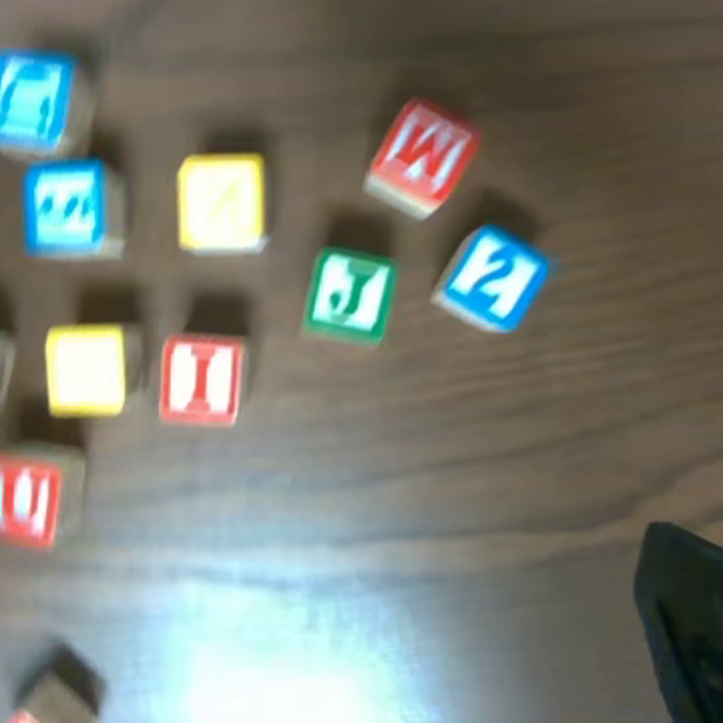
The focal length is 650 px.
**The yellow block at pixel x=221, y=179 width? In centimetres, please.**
It's about 3.2 centimetres across.

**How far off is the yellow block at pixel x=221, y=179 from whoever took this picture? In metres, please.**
Roughly 0.244 metres.

